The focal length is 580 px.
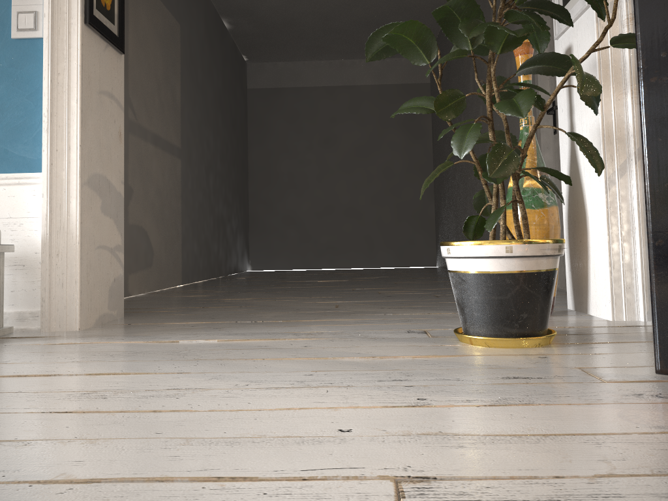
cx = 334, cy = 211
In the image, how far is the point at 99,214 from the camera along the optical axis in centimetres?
234

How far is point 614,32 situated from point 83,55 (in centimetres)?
201

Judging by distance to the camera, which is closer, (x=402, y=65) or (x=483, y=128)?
(x=483, y=128)

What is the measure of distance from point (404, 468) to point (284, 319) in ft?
5.30

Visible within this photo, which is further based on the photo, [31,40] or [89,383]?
[31,40]

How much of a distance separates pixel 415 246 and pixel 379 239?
0.51 m

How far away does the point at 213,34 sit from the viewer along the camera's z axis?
6328mm

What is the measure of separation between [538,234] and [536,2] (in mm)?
876

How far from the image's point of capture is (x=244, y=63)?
26.9ft

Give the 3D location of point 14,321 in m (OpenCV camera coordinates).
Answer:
(-1.20, 0.42, 2.16)

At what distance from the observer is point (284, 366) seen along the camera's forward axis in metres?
1.41

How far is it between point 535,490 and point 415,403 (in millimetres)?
385

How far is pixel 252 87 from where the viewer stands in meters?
8.34

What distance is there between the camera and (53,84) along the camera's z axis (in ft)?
7.18

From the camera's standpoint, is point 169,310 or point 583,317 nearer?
point 583,317

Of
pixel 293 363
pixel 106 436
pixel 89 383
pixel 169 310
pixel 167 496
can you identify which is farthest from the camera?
pixel 169 310

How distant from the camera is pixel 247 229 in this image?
26.5ft

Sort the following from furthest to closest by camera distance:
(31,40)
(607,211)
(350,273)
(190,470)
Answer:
(350,273) > (31,40) > (607,211) > (190,470)

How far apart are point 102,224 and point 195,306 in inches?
30.7

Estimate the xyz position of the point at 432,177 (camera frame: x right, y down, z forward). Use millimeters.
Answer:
(310, -106, 1811)

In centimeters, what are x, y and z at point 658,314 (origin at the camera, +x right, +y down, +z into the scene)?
(66, 21, 118)

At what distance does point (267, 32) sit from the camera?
7223mm

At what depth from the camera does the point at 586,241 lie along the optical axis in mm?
2285
